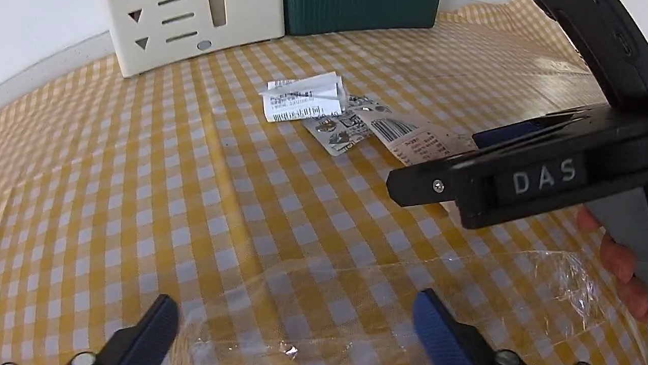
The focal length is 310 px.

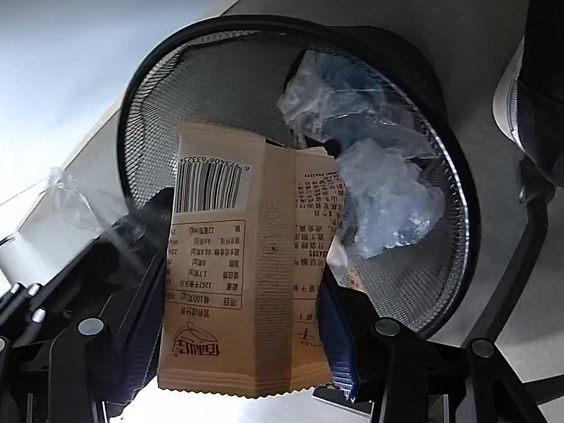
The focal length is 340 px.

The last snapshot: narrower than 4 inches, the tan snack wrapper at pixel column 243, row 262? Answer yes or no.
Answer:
yes
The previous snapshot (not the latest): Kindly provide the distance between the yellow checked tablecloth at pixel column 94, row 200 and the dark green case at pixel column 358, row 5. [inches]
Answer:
15.1 inches or so.
